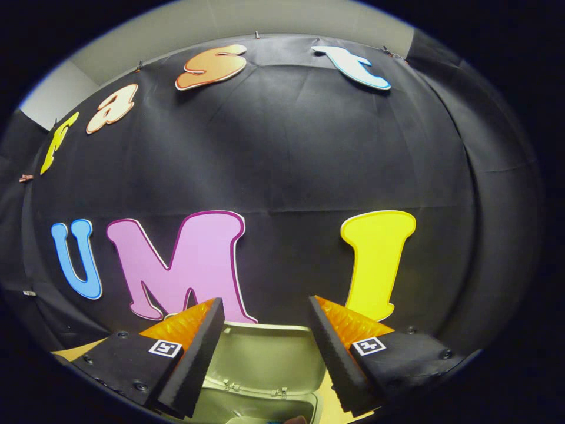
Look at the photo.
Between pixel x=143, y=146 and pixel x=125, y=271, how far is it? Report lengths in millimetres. 336 mm
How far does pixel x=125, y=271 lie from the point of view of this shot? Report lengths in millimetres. 309 mm
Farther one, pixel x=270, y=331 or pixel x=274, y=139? pixel x=274, y=139
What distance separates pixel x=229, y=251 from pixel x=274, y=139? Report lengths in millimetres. 240 mm
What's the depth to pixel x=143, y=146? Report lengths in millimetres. 317 mm
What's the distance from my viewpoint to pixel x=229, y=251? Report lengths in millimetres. 313 mm
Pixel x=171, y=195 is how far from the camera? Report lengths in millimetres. 315 mm
